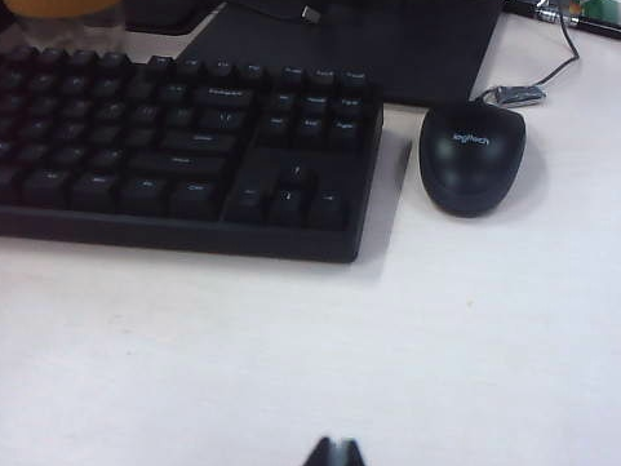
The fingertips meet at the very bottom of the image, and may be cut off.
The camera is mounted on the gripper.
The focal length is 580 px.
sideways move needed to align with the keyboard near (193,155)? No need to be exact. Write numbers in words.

Ninety-nine millimetres left

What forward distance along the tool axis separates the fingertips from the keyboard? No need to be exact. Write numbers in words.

Two hundred twenty millimetres

